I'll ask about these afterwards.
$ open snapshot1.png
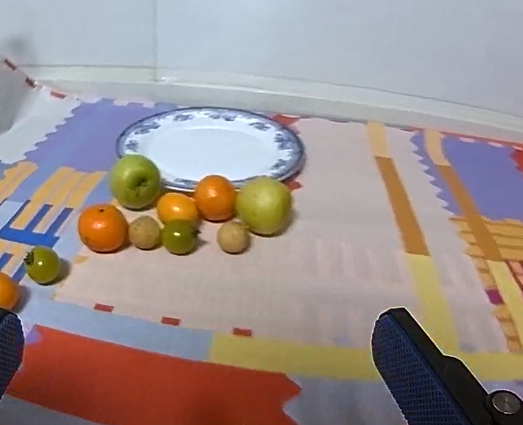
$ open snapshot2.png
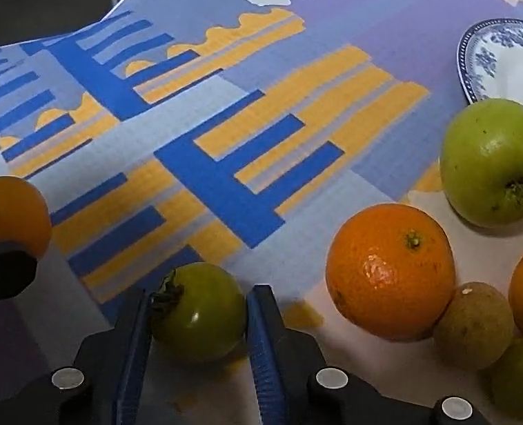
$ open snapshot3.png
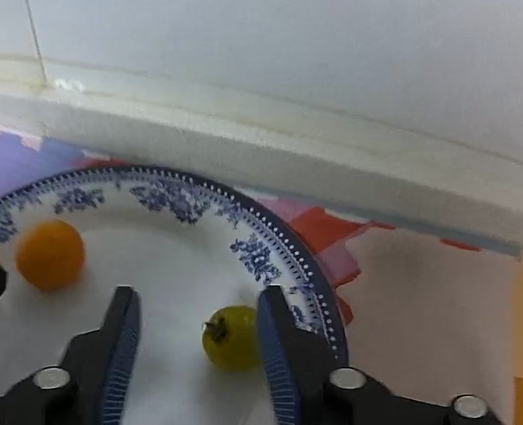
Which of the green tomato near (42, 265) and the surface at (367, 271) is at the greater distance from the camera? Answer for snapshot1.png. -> The surface at (367, 271).
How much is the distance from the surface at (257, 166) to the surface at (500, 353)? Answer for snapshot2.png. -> The distance is about 11.8 centimetres.
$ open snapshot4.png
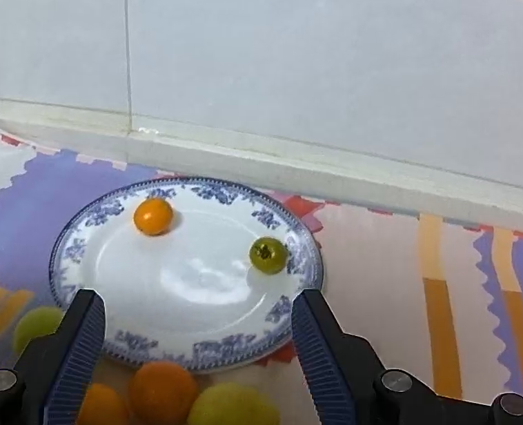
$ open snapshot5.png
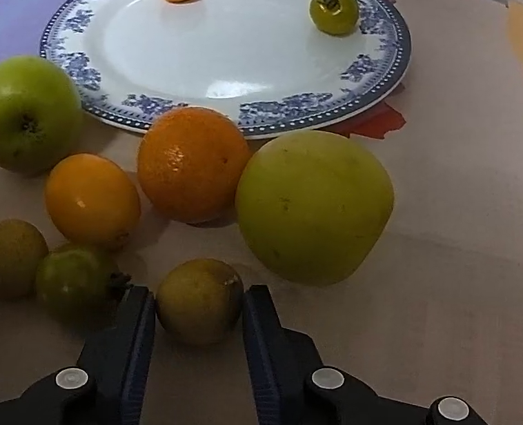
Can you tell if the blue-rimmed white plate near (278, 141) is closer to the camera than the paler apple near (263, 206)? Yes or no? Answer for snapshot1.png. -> No
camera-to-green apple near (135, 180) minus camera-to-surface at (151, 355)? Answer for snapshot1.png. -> Just about 11.2 centimetres.
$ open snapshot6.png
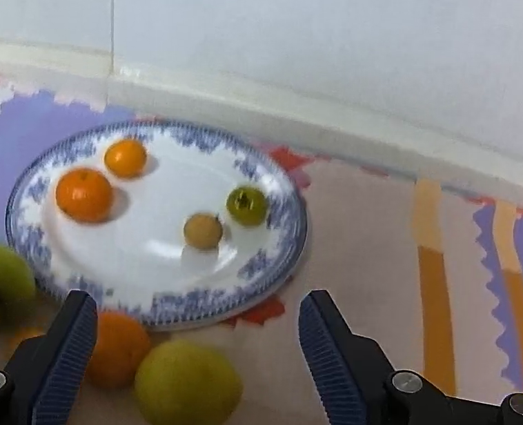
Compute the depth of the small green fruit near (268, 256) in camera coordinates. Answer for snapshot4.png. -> Close to 33.3 centimetres.
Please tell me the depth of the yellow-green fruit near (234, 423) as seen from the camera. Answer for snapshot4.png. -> About 19.9 centimetres from the camera.
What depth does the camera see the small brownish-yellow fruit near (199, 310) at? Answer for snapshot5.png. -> Estimated at 11.4 centimetres.
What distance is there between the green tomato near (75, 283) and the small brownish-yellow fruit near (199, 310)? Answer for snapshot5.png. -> About 3.9 centimetres, straight-line.
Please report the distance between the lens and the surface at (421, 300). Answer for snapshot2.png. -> It's roughly 11.4 centimetres from the lens.
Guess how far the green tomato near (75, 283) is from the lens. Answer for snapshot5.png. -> Maybe 11.7 centimetres.
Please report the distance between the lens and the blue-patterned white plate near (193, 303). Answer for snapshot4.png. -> The camera is 31.2 centimetres from the blue-patterned white plate near (193, 303).
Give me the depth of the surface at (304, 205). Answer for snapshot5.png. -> It's 11.6 centimetres away.
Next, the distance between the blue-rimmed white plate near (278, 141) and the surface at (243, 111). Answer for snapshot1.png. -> 9.4 centimetres or so.
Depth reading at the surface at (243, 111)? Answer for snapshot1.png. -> Roughly 57.9 centimetres from the viewpoint.
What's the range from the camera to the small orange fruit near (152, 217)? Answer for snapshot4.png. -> Somewhere near 35.3 centimetres.
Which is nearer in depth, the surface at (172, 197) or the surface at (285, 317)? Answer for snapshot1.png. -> The surface at (285, 317) is nearer.
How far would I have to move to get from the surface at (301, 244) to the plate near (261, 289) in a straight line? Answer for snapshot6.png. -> I'd say 5.0 centimetres.
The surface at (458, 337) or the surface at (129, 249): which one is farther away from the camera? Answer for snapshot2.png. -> Farther: the surface at (129, 249)
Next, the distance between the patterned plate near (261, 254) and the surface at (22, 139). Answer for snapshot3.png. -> approx 17.9 centimetres
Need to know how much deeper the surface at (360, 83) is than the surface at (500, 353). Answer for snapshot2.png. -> Roughly 9.8 centimetres farther from the camera.
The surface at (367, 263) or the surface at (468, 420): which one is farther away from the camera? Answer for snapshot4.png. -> My answer is the surface at (367, 263).
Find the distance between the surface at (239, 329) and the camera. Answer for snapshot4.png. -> Depth: 29.0 centimetres.
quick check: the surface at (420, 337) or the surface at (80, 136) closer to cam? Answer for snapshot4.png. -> The surface at (420, 337), by the look of it.
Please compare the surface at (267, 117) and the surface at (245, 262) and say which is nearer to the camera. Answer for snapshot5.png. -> Going with the surface at (245, 262).
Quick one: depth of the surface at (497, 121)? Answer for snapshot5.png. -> Estimated at 20.5 centimetres.
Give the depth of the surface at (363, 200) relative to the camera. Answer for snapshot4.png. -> I'd say 41.3 centimetres.
